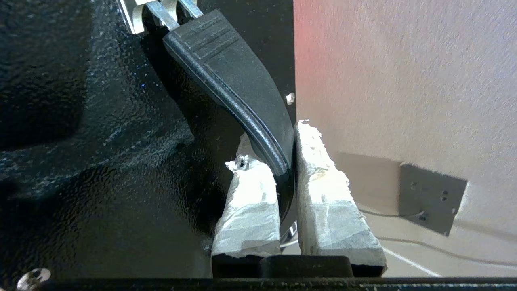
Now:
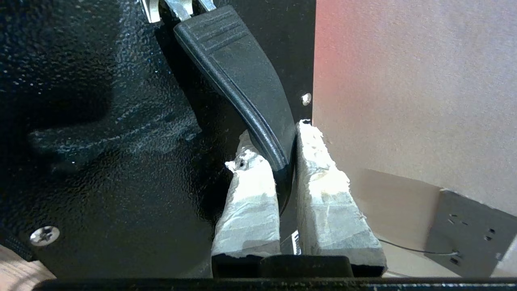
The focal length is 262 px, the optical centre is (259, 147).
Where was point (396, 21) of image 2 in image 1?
[335, 28]
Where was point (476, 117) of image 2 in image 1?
[415, 104]
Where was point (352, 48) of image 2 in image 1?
[302, 52]
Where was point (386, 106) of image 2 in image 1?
[342, 99]
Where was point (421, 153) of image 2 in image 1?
[379, 136]
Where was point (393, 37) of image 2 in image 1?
[335, 42]
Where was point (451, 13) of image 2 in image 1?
[378, 21]
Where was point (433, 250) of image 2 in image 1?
[405, 213]
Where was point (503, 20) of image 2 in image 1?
[418, 26]
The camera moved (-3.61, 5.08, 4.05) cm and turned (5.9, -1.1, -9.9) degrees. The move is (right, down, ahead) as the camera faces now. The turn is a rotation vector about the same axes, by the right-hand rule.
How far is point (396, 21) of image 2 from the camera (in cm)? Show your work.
Same point in image 1: (335, 28)
Lens distortion: small
Without the rotation = (335, 28) rotated by (-5.9, 1.1, 9.9) degrees = (354, 73)
Shift in y = 73 − 21 = 52 px
Pixels from centre = 73 − 147 = -74 px
Depth = (focal length × move down − pixels from centre × move ahead) / shift = (262 × 5.08 − (-74) × 4.05) / 52 = (1330.96 − (-299.7)) / 52 = 1630.66 / 52 = 31.4 cm
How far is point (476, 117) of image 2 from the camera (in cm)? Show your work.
Same point in image 1: (415, 104)
Lens distortion: small
Without the rotation = (415, 104) rotated by (-5.9, 1.1, 9.9) degrees = (424, 159)
Shift in x = 424 − 476 = -52 px
Pixels from centre = 424 − 259 = 165 px
Depth = (focal length × move right − pixels from centre × move ahead) / shift = (262 × (-3.61) − 165 × 4.05) / (-52) = (-945.82 − 668.25) / (-52) = -1614.07 / (-52) = 31.0 cm
